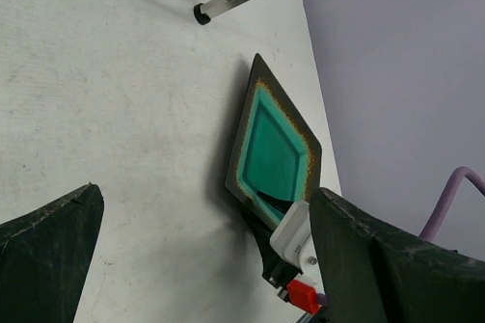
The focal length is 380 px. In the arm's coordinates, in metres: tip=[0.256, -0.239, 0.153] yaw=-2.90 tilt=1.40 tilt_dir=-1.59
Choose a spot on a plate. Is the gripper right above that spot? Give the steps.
Plate: at (275, 151)
Where the gripper would land: (15, 228)
Gap right in the image ≈ 0.306 m
Gap up in the image ≈ 0.144 m
Image right, in the arm's axes = (cos(yaw), sin(yaw)) = (cos(-2.90), sin(-2.90)) = (-0.971, -0.239)
Image up, in the arm's axes = (-sin(yaw), cos(yaw)) = (0.239, -0.971)
Move = gap right × image right + gap up × image up = 0.306 × (-0.971, -0.239) + 0.144 × (0.239, -0.971) = (-0.263, -0.213) m
Target = tip + move = (0.256, -0.239) + (-0.263, -0.213) = (-0.007, -0.452) m
Distance to move = √((-0.263)² + (-0.213)²) = 0.338 m
Lined up (within 0.02 m)? 0.338 ≥ 0.02, so no
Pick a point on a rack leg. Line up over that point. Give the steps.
Rack leg: at (201, 13)
Where the gripper would land: (15, 228)
Gap right in the image ≈ 0.147 m
Gap up in the image ≈ 0.259 m
Image right, in the arm's axes = (cos(yaw), sin(yaw)) = (cos(-2.90), sin(-2.90)) = (-0.971, -0.239)
Image up, in the arm's axes = (-sin(yaw), cos(yaw)) = (0.239, -0.971)
Move = gap right × image right + gap up × image up = 0.147 × (-0.971, -0.239) + 0.259 × (0.239, -0.971) = (-0.081, -0.287) m
Target = tip + move = (0.256, -0.239) + (-0.081, -0.287) = (0.175, -0.526) m
Distance to move = √((-0.081)² + (-0.287)²) = 0.298 m
Lined up to begin with (within 0.02 m)? 0.298 ≥ 0.02, so no
